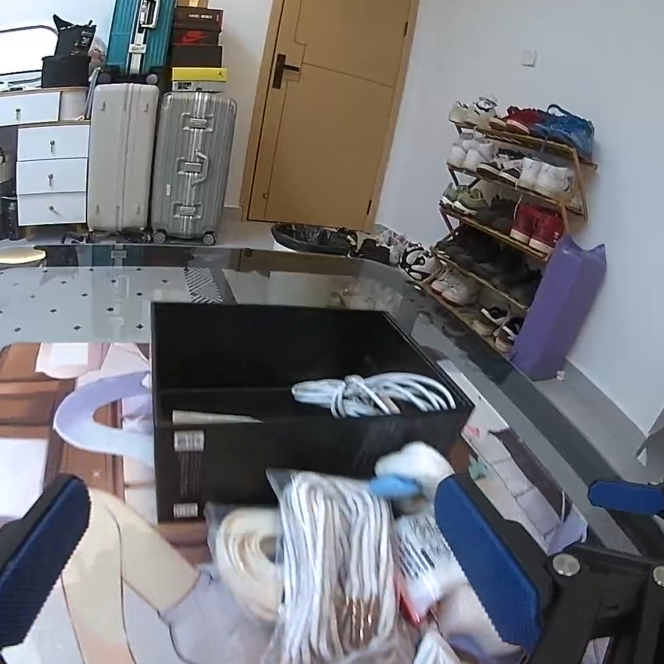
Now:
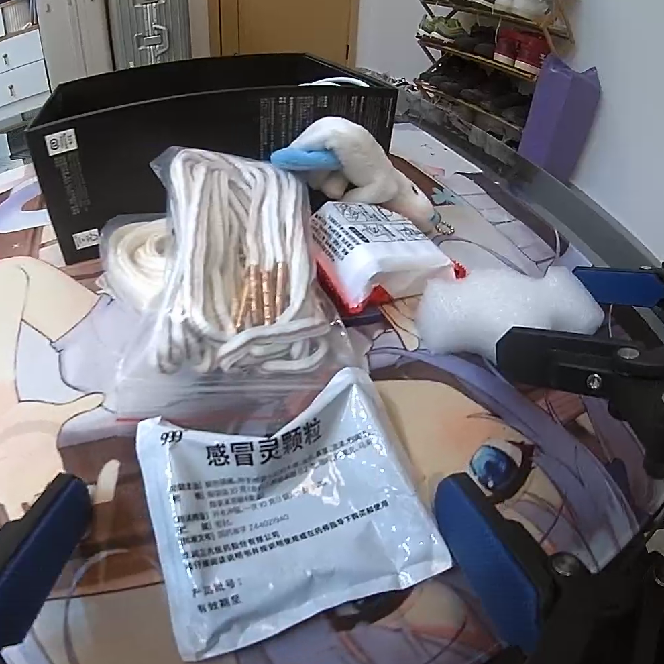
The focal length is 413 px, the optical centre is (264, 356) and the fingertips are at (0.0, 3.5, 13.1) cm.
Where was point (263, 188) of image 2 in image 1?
[363, 517]
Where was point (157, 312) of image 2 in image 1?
[286, 634]
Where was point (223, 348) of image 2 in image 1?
out of view
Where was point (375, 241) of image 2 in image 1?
[439, 565]
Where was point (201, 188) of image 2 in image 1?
[323, 526]
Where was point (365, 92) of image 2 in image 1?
[443, 413]
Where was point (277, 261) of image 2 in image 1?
[373, 593]
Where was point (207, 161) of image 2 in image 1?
[322, 489]
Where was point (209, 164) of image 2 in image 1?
[324, 493]
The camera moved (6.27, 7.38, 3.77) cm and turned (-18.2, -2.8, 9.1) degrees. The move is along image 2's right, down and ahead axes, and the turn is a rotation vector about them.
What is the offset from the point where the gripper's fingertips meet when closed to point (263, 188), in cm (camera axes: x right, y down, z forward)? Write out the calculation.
In image 1: (363, 517)
Lens distortion: too large to triangulate
Estimated depth ~ 14.9 cm
Right of the camera ~ 0.0 cm
Down from the camera ~ -6.5 cm
Offset = (right, down, depth) - fingertips = (0.0, -6.5, 14.9) - (0.0, 3.5, 13.1) = (0.0, -10.0, 1.8) cm
Between the fingers? no
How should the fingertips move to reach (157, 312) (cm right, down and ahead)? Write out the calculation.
In image 1: (286, 634)
Lens distortion: too large to triangulate
Estimated depth ~ 12.0 cm
Right of the camera = (x - centre x) * depth / focal length = (157 - 264) * 12.0 / 413 = -3.1 cm
Down from the camera = (y - centre y) * depth / focal length = (312 - 356) * 12.0 / 413 = -1.3 cm
Offset = (right, down, depth) - fingertips = (-3.1, -1.3, 12.0) - (0.0, 3.5, 13.1) = (-3.1, -4.8, -1.1) cm
Between the fingers? no
